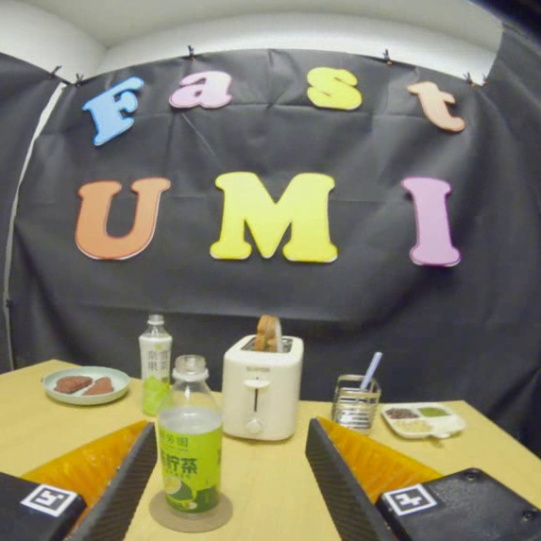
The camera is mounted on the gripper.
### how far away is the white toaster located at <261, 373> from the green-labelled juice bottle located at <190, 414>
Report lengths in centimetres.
That's roughly 23.3 cm.

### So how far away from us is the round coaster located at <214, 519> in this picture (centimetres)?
24.5 cm from the camera.

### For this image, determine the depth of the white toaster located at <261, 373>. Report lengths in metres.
About 0.460 m from the camera.

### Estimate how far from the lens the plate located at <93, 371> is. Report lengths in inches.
26.8 in or so.

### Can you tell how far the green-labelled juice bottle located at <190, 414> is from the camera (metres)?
I'd estimate 0.242 m.

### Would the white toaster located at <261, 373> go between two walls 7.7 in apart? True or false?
True.

